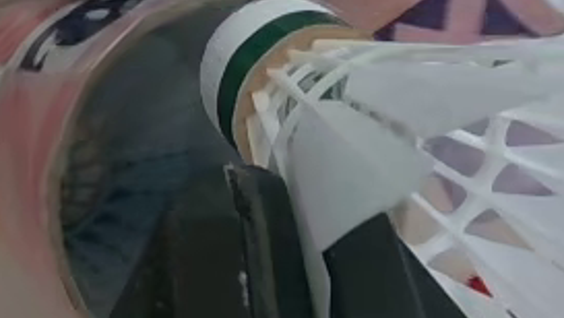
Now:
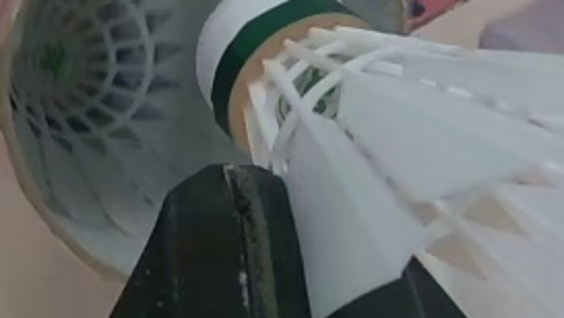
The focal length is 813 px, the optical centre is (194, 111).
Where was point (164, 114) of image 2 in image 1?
hidden
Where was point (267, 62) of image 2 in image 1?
moved
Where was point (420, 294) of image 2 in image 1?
on the gripper
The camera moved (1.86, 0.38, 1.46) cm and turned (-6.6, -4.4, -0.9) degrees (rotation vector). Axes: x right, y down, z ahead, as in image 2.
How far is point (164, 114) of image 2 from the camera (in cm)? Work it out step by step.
In image 1: hidden, so can't triangulate
Depth: about 14.4 cm
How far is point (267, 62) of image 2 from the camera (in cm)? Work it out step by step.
In image 1: it moved, so can't triangulate
Depth: about 10.2 cm
